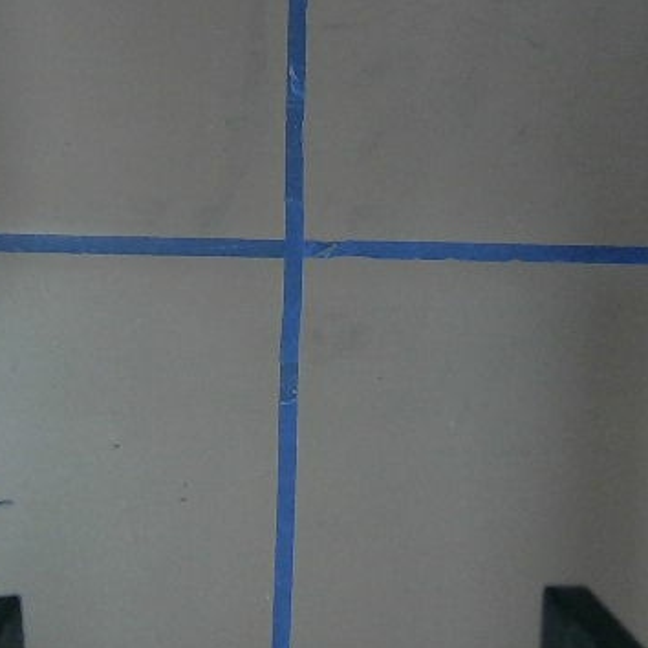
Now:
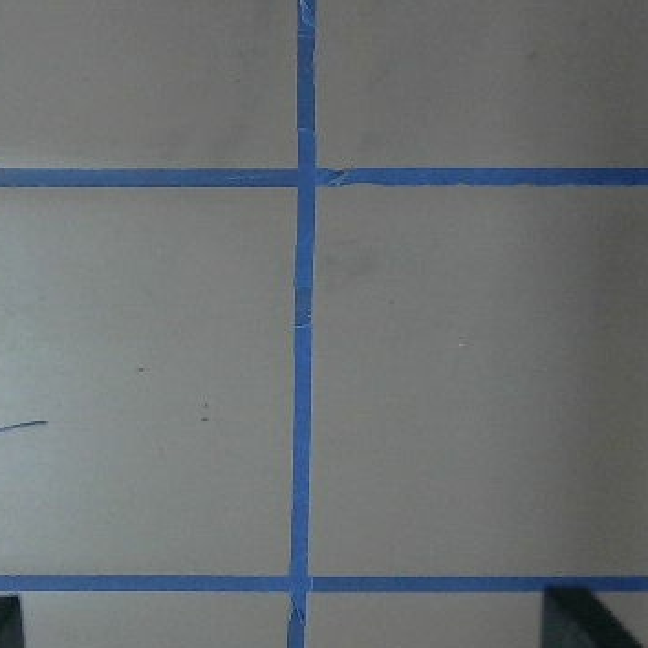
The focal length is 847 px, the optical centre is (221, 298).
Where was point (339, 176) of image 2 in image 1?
[327, 248]
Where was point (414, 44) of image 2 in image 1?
[404, 117]
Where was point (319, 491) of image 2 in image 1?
[302, 578]
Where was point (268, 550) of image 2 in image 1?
[248, 641]
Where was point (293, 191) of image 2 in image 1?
[280, 262]
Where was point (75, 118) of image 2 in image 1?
[55, 181]
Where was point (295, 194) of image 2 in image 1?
[282, 266]
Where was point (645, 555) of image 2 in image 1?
hidden
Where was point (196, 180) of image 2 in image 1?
[180, 249]
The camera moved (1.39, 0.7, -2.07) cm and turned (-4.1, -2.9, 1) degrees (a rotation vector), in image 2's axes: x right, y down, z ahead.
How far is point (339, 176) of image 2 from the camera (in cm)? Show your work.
In image 1: (327, 248)
Lens distortion: small
Without the rotation = (327, 248) rotated by (4.1, 2.9, -1) degrees = (370, 184)
Disparity in x = 370 - 339 = 31 px
Pixels from centre = 370 - 221 = 149 px
Depth = (focal length * move right - pixels from centre * move ahead) / disparity = (847 * 1.39 - 149 * (-2.07)) / 31 = (1177.33 - (-308.43)) / 31 = 1485.76 / 31 = 47.9 cm
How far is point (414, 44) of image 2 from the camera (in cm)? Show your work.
In image 1: (404, 117)
Lens distortion: small
Without the rotation = (404, 117) rotated by (4.1, 2.9, -1) degrees = (449, 46)
Disparity in x = 449 - 414 = 35 px
Pixels from centre = 449 - 221 = 228 px
Depth = (focal length * move right - pixels from centre * move ahead) / disparity = (847 * 1.39 - 228 * (-2.07)) / 35 = (1177.33 - (-471.96)) / 35 = 1649.29 / 35 = 47.1 cm
